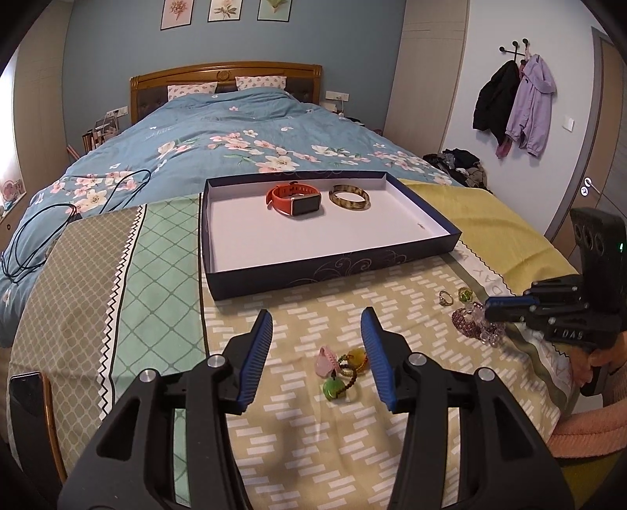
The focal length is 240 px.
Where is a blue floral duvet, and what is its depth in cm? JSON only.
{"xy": [234, 133], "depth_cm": 78.9}
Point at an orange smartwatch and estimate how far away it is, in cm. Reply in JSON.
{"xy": [294, 198], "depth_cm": 28.7}
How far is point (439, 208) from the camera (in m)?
0.390
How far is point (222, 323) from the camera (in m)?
0.175
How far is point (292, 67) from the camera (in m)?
1.729
